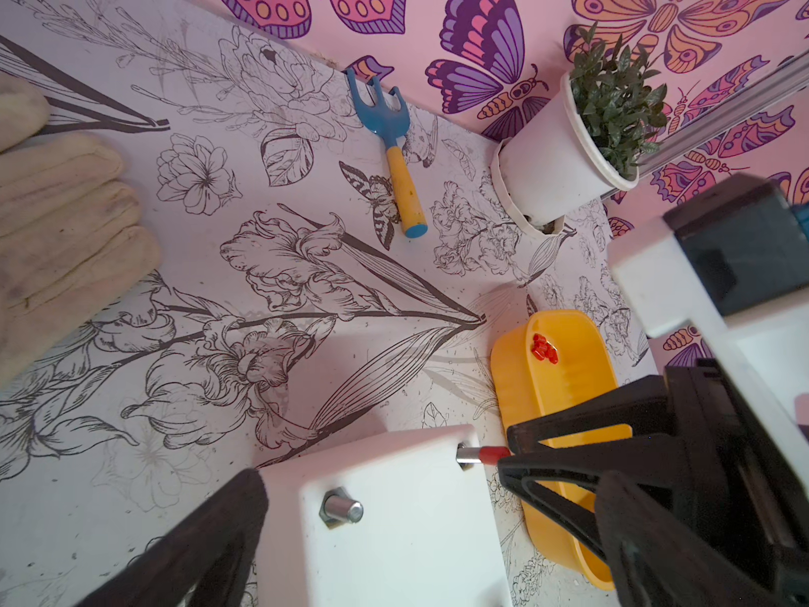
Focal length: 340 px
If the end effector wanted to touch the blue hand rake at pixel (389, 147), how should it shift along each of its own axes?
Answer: 5.0 cm to the left, 5.6 cm up, 36.3 cm forward
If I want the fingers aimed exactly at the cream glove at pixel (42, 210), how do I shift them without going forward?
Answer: 22.5 cm to the left, 4.2 cm up
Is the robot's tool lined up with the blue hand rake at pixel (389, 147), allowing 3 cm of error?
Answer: no
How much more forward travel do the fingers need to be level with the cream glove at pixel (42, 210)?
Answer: 13.4 cm
